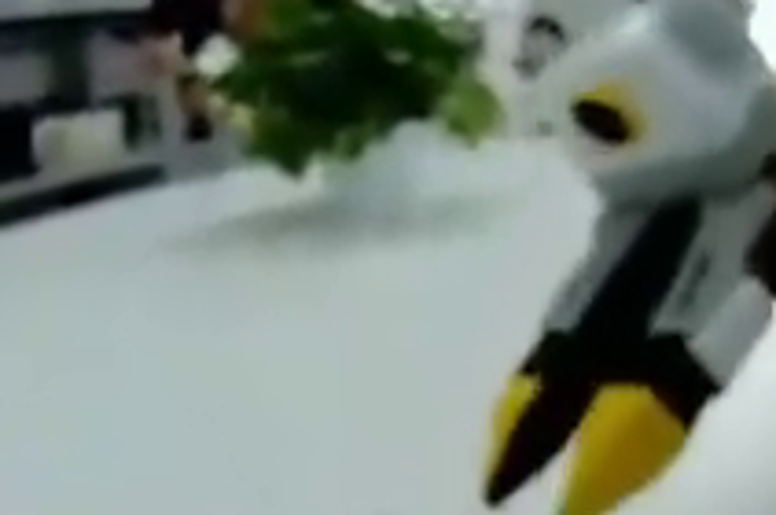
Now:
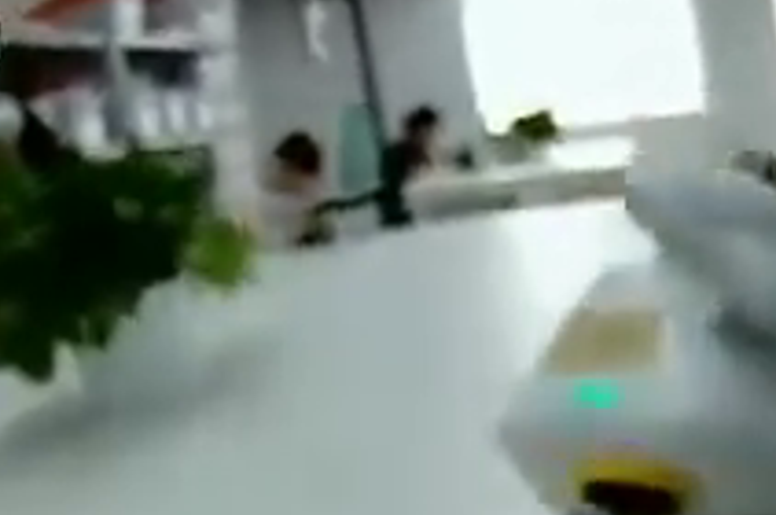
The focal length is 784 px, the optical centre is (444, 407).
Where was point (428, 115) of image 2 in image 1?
hidden
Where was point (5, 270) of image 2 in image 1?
[285, 81]
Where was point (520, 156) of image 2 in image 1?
out of view
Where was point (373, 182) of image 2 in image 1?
hidden
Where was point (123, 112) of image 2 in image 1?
out of view
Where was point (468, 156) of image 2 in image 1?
hidden
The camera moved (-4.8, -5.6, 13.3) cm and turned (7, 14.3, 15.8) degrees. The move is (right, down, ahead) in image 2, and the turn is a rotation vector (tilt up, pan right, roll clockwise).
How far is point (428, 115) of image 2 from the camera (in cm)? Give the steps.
In image 1: hidden, so can't triangulate
Depth ≈ 446.0 cm
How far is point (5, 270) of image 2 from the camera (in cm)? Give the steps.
In image 1: (285, 81)
Lens distortion: too large to triangulate
Depth ≈ 68.1 cm
